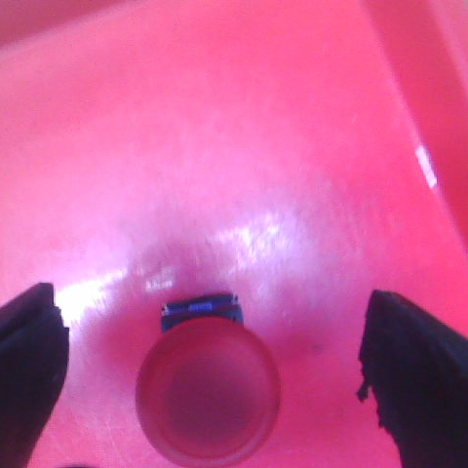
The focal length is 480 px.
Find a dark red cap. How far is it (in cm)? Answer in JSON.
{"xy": [208, 390], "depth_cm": 12.3}
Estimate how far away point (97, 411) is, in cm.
19.2
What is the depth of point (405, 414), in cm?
9.3
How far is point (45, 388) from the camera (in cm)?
9.8
